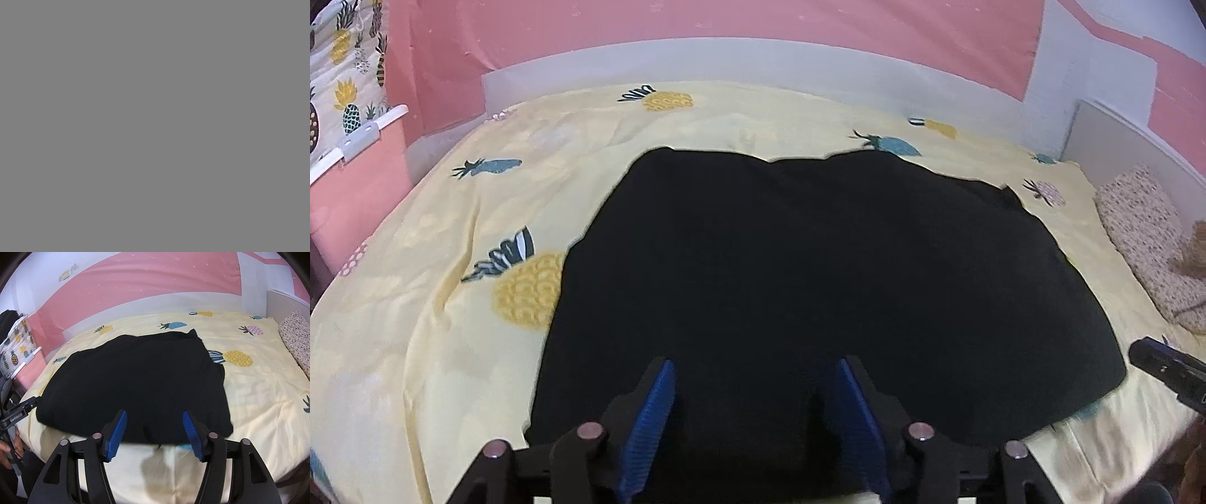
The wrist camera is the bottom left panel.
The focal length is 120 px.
range to pixel column 248, row 371	9 in
distance from camera to pixel column 187, row 417	4 in
pixel column 128, row 480 depth estimate	5 in
more distant of pixel column 242, row 309 / pixel column 183, row 404	Pixel column 242, row 309
